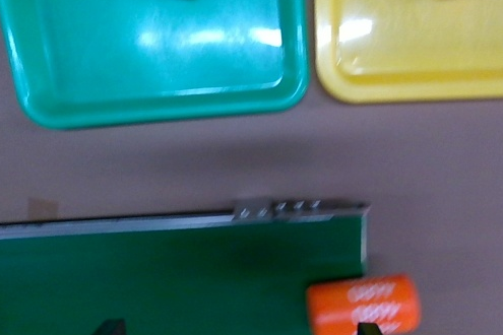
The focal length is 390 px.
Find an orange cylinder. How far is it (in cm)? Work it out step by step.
Pixel: (386, 302)
Edge pixels: (309, 315), (419, 300)
Size in pixels = √((419 - 309)² + (315 - 300)²) = 111 px
True size ≈ 9.3 cm
Distance = focal length × true size / size in pixels = 390 × 9.3 / 111 = 32.7 cm
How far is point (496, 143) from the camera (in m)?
0.384
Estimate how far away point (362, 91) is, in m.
0.344
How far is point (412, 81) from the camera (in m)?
0.349
